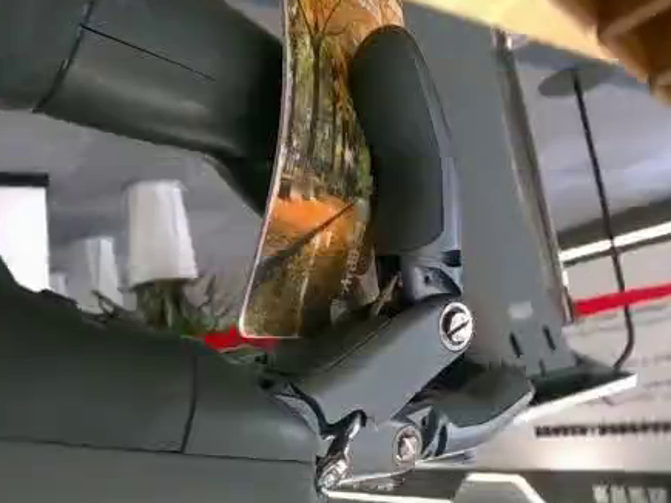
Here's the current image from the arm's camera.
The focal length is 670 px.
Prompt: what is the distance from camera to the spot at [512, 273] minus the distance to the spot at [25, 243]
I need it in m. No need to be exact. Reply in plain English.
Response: Just about -1.5 meters.

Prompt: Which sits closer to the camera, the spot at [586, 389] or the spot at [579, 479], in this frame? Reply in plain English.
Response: The spot at [586, 389] is the nearer one.

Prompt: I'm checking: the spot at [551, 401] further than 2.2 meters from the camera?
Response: no

